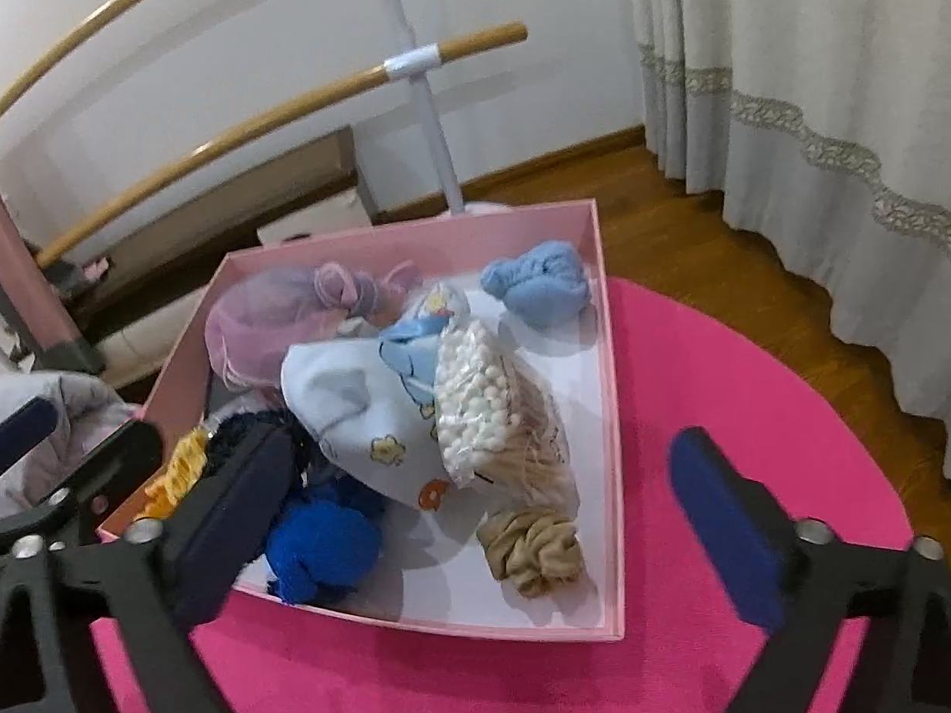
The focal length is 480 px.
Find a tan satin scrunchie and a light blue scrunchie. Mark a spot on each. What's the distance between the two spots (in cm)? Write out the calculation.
Tan satin scrunchie: pixel (534, 550), depth ≈ 17.2 cm
Light blue scrunchie: pixel (544, 284), depth ≈ 26.5 cm
Offset in the image plane ≈ 11.0 cm
Depth offset = 26.5 - 17.2 = 9.3 cm
Straight-line distance = √(offset in the image plane² + depth offset²) = √(11.0² + 9.3²) = 14.4 cm
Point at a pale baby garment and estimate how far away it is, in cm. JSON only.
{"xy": [359, 411], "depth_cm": 19.2}
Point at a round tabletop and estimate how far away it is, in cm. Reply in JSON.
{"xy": [752, 404], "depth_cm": 22.0}
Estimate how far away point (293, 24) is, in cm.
114.1
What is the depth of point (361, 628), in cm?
18.6
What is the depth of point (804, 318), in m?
1.029
